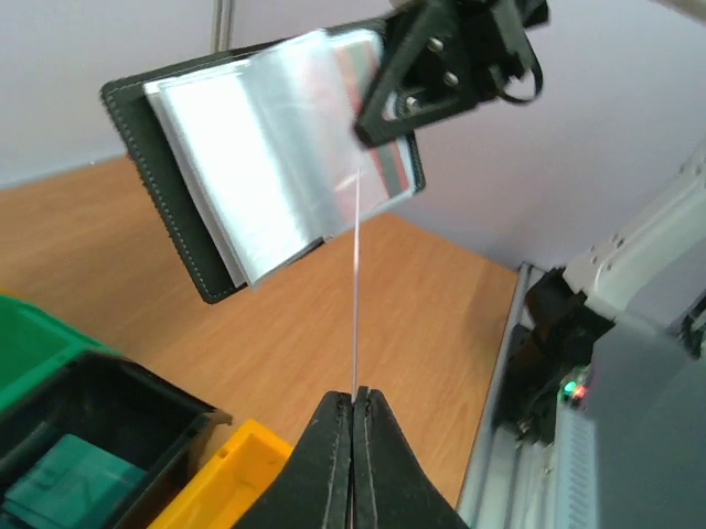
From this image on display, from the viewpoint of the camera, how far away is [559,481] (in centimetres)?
44.8

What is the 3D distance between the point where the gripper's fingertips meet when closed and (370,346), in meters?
0.452

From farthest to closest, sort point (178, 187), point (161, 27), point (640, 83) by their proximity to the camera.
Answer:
1. point (161, 27)
2. point (640, 83)
3. point (178, 187)

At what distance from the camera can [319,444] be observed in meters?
0.068

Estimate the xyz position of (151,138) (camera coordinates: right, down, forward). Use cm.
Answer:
(-8.2, -5.1, 17.8)

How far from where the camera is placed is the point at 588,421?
1.722ft

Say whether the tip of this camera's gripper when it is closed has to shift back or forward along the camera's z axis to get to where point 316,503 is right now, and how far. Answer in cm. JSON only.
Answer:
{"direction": "back", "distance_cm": 4.0}

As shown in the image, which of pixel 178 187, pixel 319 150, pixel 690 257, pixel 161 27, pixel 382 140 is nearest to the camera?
pixel 178 187

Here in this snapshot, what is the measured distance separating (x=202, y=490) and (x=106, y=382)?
153 mm

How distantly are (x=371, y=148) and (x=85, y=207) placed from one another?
0.547 m

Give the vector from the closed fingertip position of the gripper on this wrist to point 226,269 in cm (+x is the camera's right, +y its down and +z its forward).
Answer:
(-5.8, -3.0, 10.5)

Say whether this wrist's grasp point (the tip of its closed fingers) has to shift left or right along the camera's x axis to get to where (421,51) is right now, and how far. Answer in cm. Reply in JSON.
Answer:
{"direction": "right", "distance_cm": 4.0}

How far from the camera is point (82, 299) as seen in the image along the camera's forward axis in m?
0.484

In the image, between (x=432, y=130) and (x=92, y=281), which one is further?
(x=432, y=130)

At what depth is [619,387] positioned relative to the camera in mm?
593

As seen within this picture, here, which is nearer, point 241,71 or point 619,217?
point 241,71

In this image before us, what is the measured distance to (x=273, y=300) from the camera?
0.563 m

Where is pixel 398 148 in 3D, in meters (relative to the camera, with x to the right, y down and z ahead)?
(0.029, -0.066, 0.253)

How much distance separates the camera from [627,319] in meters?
0.741

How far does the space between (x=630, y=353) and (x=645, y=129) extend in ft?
1.123

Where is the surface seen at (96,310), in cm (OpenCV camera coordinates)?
(-28.1, 5.4, 47.7)

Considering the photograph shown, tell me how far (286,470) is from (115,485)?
1.131 feet

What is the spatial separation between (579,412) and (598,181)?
381mm

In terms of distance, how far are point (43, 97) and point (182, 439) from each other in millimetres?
588

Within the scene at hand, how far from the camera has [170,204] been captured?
7.33 inches

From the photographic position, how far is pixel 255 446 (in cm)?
32.9
